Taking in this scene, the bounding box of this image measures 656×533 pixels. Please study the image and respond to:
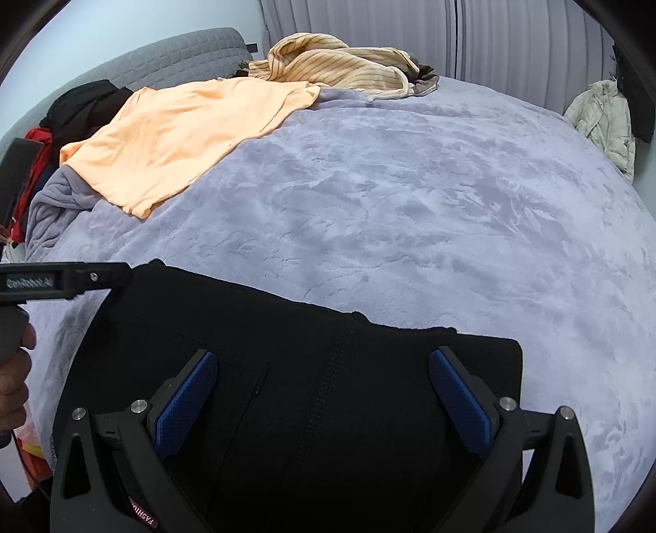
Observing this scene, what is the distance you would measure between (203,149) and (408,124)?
375mm

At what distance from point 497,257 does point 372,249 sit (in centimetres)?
10.7

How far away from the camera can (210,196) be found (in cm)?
27.9

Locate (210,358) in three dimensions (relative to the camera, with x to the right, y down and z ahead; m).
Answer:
(-0.051, 0.037, 0.104)

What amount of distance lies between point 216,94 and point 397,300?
614 millimetres

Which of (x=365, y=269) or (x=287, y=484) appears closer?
(x=287, y=484)

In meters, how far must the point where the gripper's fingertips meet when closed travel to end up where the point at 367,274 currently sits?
0.071

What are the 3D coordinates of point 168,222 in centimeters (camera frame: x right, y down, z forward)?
(-18.6, -7.0, 26.1)

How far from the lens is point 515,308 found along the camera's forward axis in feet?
0.456

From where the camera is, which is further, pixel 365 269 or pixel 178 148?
pixel 178 148

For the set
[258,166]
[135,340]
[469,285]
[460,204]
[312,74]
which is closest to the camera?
[135,340]

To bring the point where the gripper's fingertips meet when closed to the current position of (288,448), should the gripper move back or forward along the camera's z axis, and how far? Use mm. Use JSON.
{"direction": "back", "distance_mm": 44}

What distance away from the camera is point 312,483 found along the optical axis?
0.074 metres

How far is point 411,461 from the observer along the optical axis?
0.250 ft

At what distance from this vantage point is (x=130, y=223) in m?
0.285

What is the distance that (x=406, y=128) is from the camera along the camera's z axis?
328mm

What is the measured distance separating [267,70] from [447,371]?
0.956 metres

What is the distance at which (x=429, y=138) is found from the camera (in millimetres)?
292

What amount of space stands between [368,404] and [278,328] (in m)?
0.060

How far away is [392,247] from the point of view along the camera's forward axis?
7.55 inches

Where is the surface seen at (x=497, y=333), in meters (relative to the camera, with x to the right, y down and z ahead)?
(0.115, 0.035, 0.132)

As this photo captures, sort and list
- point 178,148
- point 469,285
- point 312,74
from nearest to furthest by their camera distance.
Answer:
point 469,285 < point 178,148 < point 312,74

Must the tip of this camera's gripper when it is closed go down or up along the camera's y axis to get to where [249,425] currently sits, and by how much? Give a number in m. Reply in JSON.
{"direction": "down", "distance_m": 0.026}

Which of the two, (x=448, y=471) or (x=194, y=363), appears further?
(x=194, y=363)

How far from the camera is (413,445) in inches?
3.18

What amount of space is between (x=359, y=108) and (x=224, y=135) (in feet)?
0.911

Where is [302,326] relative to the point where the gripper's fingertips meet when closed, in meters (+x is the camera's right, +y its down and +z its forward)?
(-0.011, -0.012, 0.000)
